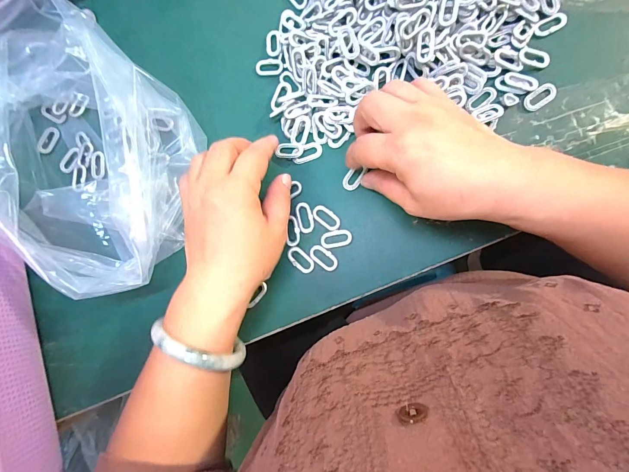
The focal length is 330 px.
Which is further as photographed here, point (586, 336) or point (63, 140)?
point (63, 140)

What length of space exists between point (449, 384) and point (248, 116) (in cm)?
26.7

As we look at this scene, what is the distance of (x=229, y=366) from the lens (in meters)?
0.228

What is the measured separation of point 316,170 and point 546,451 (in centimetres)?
23.5

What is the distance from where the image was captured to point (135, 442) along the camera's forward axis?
0.215 m

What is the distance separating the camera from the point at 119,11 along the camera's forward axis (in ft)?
1.102

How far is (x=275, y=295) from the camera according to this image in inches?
11.21

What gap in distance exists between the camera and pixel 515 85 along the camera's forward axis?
27.0 centimetres

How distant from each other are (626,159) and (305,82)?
0.871 ft

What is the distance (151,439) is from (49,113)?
326 millimetres

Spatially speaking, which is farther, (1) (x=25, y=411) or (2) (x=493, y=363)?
(1) (x=25, y=411)

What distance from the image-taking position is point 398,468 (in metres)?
0.130

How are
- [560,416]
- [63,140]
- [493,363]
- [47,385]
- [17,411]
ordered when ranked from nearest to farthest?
[560,416] < [493,363] < [17,411] < [47,385] < [63,140]

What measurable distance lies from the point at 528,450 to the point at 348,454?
0.068m

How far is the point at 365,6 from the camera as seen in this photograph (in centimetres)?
27.4

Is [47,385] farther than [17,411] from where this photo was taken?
Yes

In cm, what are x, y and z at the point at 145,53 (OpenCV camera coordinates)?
(-16.4, -17.7, 32.0)

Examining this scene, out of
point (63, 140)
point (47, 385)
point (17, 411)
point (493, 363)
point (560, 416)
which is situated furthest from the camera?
point (63, 140)

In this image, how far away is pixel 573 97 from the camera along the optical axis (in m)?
0.268

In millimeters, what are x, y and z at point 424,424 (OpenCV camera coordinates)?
(47, 80, 141)

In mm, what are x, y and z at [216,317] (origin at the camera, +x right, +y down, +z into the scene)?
(-64, 54, 218)

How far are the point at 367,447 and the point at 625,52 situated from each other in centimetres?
35.5

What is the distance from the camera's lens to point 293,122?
0.291 metres
